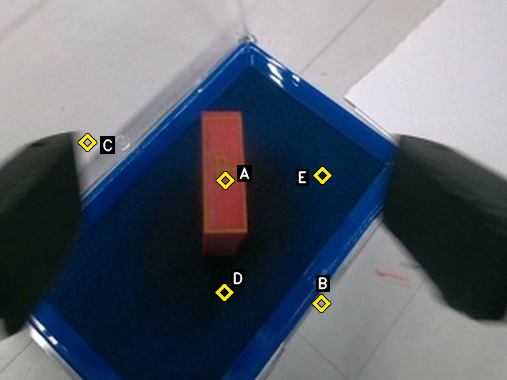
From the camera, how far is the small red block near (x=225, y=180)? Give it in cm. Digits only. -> 9.6
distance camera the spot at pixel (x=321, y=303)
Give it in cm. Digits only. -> 14.2
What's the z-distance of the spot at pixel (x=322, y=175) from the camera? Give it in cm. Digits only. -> 14.3
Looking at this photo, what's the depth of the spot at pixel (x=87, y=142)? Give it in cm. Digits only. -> 14.9
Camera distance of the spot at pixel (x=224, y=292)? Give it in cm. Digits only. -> 12.5
